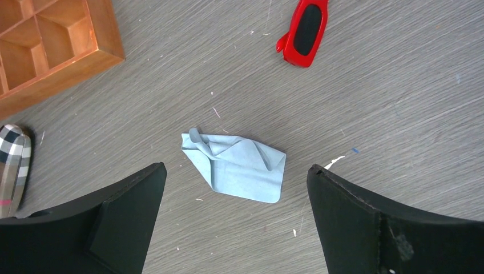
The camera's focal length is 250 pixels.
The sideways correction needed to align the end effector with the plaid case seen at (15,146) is 13.5in left.
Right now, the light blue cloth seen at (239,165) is 5.9in from the gripper tips.
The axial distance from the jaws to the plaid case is 6.1in.
